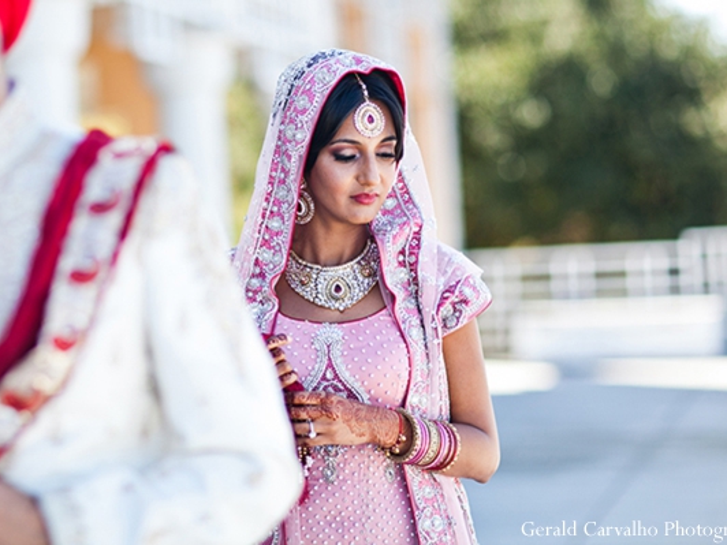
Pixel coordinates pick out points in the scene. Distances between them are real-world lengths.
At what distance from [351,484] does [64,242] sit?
84.3 inches

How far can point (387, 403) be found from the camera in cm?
442

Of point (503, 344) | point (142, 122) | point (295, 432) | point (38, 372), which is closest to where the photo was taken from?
point (38, 372)

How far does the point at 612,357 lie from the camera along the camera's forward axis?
2331 centimetres

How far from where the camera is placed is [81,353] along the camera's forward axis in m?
2.24

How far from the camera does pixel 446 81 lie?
3258 centimetres

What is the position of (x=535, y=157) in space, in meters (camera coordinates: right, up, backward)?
(3.53, 2.36, -48.13)

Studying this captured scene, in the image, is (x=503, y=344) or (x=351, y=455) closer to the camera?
(x=351, y=455)

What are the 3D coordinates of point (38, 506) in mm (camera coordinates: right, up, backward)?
(-304, -219, -2188)

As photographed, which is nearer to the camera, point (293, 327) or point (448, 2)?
point (293, 327)

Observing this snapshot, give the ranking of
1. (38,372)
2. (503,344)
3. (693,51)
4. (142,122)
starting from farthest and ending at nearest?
(693,51), (503,344), (142,122), (38,372)

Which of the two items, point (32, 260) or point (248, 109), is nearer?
point (32, 260)

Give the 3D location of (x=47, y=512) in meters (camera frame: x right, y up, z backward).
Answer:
(-0.29, -0.22, -2.18)

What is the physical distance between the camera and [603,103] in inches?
1831

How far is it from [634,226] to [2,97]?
45207mm

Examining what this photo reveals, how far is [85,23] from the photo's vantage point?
12.6m

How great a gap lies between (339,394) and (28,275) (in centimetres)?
216

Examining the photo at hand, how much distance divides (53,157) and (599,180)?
4467 cm

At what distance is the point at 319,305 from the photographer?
4577 millimetres

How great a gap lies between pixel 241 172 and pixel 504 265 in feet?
81.5

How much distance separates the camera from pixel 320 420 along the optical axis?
409 cm

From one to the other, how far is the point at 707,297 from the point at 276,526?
20.6m

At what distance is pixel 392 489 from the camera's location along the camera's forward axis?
14.5 ft
